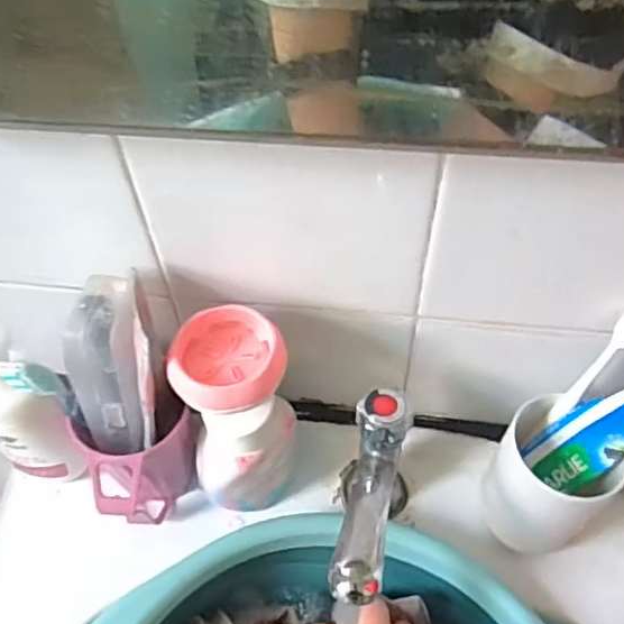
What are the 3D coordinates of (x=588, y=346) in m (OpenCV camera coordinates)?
(0.168, 0.021, 0.414)

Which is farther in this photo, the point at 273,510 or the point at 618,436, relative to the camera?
the point at 273,510

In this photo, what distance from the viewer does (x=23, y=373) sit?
14.17 inches

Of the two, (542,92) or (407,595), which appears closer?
(407,595)

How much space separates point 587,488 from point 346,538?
0.544ft

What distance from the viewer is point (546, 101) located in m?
0.522

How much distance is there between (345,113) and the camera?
0.551 m

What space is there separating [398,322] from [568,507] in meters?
0.148

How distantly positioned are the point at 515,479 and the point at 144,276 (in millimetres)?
257

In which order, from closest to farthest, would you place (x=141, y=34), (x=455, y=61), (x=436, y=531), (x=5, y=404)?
1. (x=455, y=61)
2. (x=5, y=404)
3. (x=436, y=531)
4. (x=141, y=34)

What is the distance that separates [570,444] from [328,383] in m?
0.173

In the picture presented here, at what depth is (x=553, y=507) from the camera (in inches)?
16.04

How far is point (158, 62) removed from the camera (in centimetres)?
106.6

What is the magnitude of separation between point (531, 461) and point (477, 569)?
0.080 m

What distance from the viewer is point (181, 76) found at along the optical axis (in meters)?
1.086

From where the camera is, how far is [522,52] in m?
0.555

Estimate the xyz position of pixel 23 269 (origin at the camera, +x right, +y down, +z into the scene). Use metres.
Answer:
(-0.197, -0.029, 0.469)

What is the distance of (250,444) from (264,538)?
69 millimetres

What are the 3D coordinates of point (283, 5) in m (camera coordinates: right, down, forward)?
(-0.021, -0.225, 0.499)

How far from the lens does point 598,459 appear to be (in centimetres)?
42.2

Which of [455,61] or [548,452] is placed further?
[548,452]

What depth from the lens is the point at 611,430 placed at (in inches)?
16.19

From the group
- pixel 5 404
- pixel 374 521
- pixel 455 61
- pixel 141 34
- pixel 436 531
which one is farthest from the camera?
pixel 141 34
